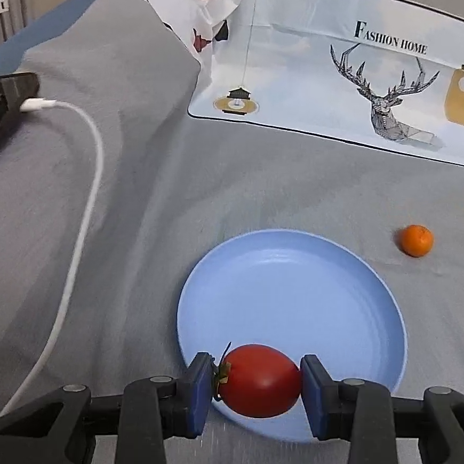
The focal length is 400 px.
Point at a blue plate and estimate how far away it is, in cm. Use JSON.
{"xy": [291, 285], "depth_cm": 36.6}
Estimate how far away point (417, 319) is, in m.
0.377
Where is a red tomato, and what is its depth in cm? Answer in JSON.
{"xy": [260, 381], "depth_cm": 13.0}
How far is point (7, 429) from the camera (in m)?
0.070
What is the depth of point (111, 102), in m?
0.276
